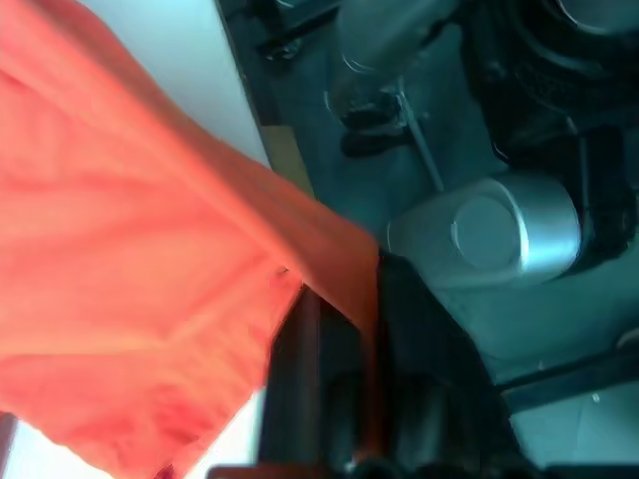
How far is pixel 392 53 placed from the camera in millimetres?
433

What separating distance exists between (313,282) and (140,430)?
0.14m

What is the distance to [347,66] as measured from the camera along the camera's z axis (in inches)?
19.14

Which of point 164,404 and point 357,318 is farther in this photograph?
point 164,404

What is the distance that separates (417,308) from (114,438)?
162mm

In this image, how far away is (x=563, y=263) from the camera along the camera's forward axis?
0.951 feet

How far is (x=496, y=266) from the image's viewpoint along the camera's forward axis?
12.08 inches

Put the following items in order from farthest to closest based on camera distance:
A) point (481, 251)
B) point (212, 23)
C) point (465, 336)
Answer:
1. point (481, 251)
2. point (212, 23)
3. point (465, 336)

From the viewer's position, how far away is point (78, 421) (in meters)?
0.17

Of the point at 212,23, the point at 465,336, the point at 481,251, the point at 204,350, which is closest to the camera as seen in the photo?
the point at 465,336

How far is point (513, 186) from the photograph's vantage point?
29.3 cm

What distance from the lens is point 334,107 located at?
656mm

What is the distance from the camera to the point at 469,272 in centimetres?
33.0

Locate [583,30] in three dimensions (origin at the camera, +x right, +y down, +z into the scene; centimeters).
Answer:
(16.5, -13.1, 24.7)

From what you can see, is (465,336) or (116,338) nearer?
(465,336)

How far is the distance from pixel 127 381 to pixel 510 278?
0.27 m

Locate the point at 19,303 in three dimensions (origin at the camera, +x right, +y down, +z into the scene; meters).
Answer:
(-0.134, 0.029, 0.175)

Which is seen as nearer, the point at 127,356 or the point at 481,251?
the point at 127,356

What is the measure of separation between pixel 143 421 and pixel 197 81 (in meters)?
0.17

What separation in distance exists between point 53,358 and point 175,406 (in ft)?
0.20

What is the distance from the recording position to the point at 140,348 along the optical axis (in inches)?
6.52

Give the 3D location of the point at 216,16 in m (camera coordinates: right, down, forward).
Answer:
(-0.056, -0.120, 0.212)

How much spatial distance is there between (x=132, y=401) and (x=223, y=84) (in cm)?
15.9
